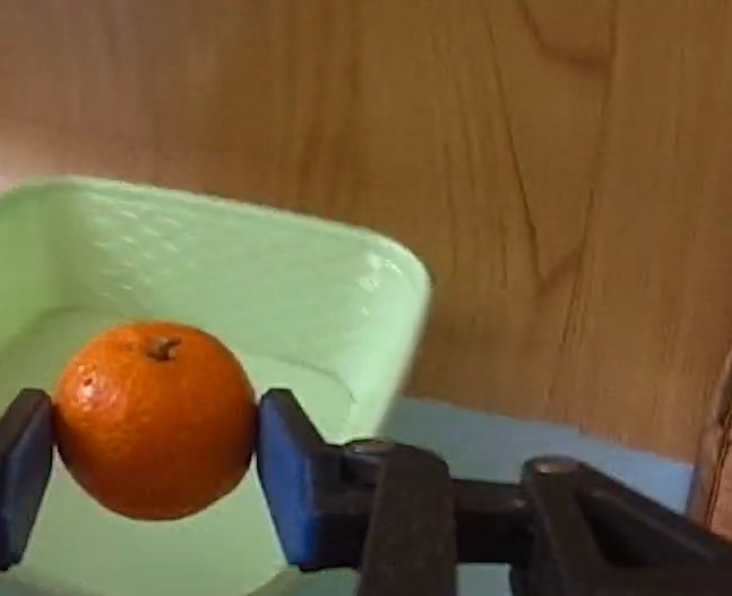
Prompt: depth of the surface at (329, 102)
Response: About 29.2 cm.

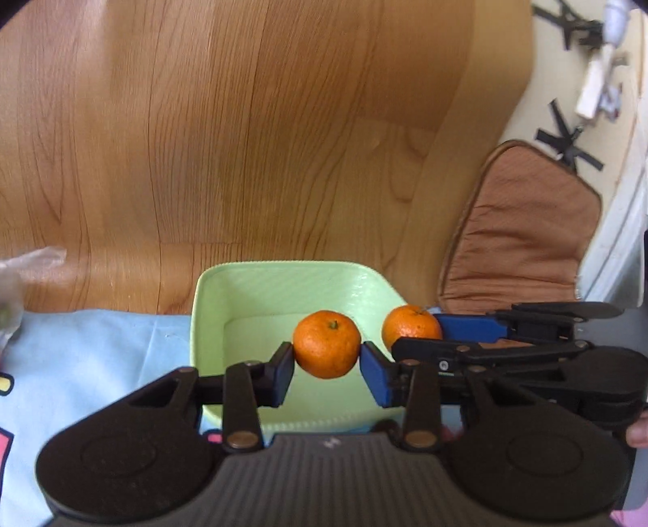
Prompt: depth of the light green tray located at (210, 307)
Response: About 22.9 cm.

